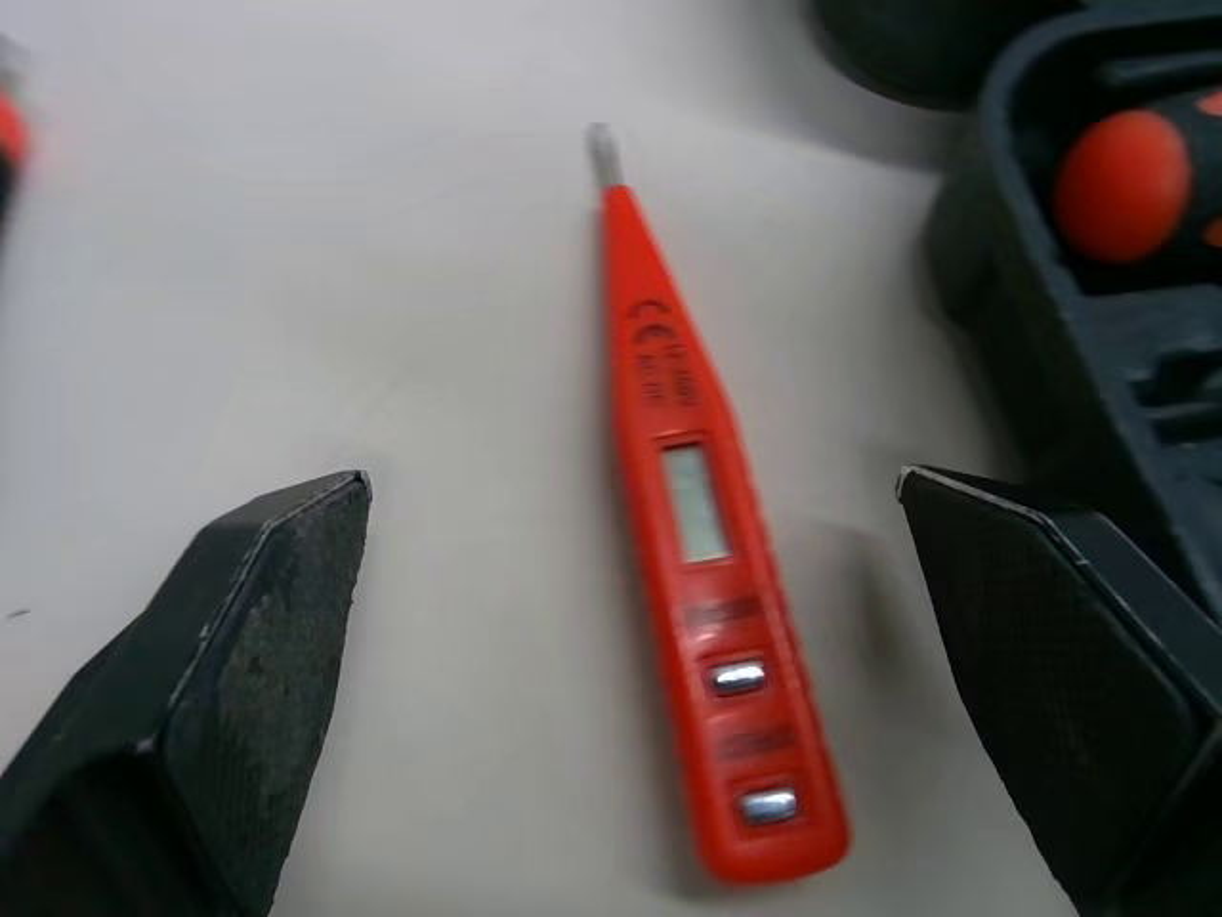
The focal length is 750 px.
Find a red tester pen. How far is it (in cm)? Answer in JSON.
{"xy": [695, 516], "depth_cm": 10.0}
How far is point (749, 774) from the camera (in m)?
0.086
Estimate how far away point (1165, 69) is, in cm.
10.8
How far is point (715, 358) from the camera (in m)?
0.114
